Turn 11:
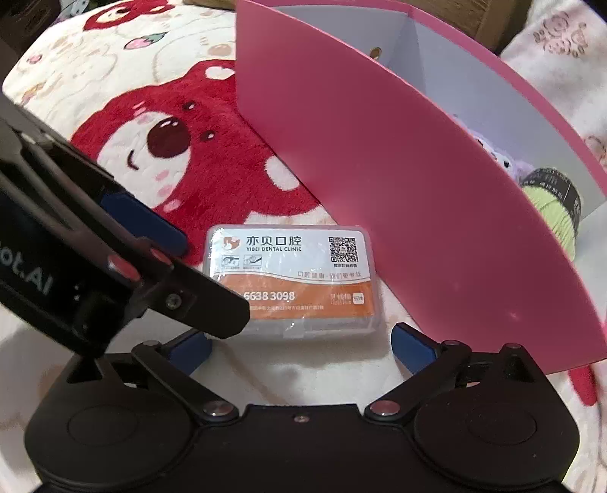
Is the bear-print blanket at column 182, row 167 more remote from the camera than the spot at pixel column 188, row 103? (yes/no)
no
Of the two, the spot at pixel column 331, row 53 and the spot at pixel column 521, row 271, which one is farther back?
The farther one is the spot at pixel column 331, row 53.
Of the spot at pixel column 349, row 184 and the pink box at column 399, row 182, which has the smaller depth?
Pretty sure it's the pink box at column 399, row 182.
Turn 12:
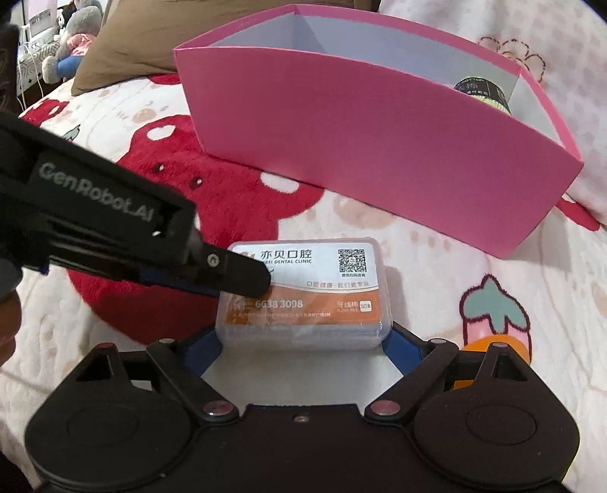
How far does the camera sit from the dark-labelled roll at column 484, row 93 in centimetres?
It's roughly 18.7cm from the lens.
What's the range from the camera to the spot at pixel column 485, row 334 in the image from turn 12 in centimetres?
Its depth is about 15.1cm.
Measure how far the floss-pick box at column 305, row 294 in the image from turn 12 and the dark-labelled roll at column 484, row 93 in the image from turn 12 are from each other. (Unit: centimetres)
roughly 25.0cm
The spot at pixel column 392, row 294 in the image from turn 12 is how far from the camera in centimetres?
Close to 17.0cm.
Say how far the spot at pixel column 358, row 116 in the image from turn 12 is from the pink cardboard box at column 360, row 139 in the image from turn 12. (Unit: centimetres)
Estimated: 1.8cm.
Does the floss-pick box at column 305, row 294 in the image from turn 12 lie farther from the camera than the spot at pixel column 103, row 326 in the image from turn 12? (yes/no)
no
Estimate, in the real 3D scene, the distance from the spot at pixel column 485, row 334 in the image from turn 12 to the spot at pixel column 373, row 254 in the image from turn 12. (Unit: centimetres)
Looks like 10.0cm.
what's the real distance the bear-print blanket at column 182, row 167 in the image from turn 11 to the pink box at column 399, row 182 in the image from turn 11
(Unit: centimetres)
It's about 15.0cm.
